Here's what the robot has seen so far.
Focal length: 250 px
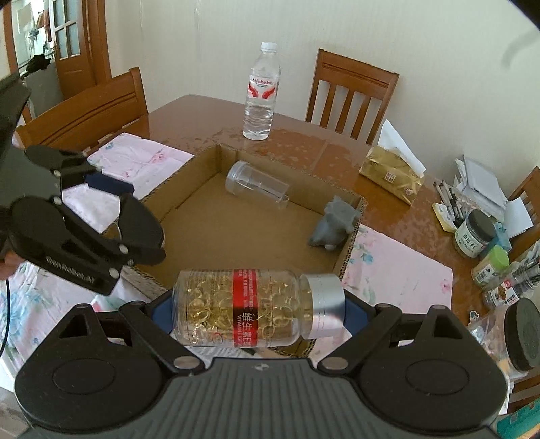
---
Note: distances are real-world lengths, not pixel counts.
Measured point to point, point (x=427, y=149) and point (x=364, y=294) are 113 cm apart.
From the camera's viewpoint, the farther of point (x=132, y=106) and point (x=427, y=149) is point (x=427, y=149).
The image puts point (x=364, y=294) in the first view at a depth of 32 cm.
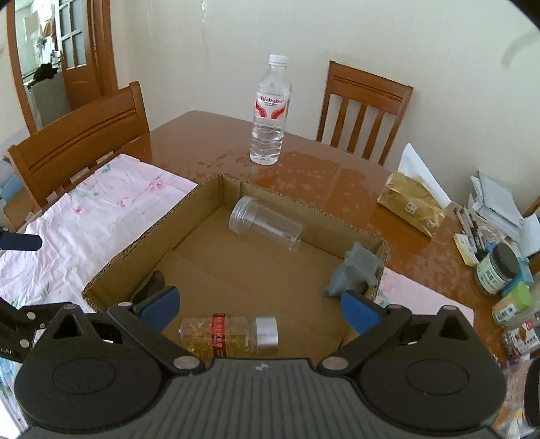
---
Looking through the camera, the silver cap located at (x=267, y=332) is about 22 cm away.
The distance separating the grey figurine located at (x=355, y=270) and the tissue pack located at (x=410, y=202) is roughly 24 cm.
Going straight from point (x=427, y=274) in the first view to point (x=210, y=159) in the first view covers 40 cm.
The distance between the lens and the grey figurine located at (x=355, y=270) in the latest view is 25 cm.
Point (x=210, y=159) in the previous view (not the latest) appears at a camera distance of 39 cm.
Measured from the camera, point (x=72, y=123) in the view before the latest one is 46 cm away.
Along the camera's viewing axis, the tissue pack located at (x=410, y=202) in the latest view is 39 cm out.
